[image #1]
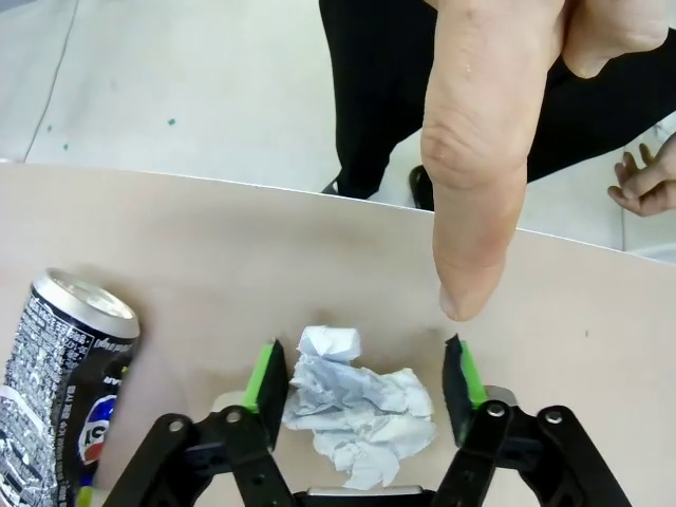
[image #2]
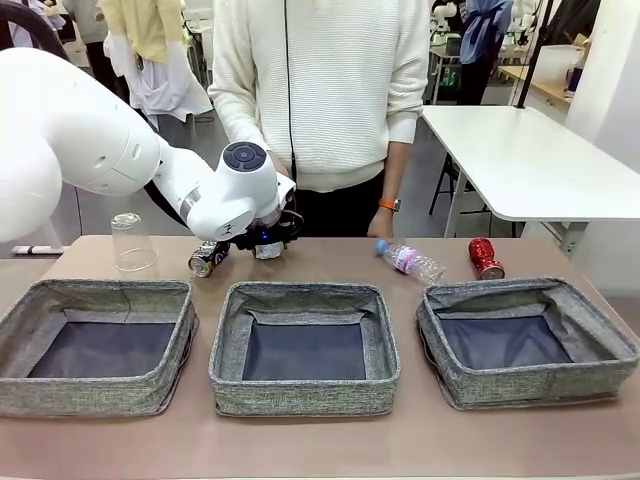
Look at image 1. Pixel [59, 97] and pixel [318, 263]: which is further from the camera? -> pixel [59, 97]
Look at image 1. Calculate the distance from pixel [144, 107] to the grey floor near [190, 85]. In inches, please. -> 6.9 inches
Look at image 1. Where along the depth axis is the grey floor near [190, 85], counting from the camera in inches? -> 43.4 inches
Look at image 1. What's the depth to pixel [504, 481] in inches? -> 6.2 inches
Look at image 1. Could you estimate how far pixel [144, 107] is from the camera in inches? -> 42.7 inches
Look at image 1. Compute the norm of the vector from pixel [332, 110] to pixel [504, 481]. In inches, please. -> 44.2 inches
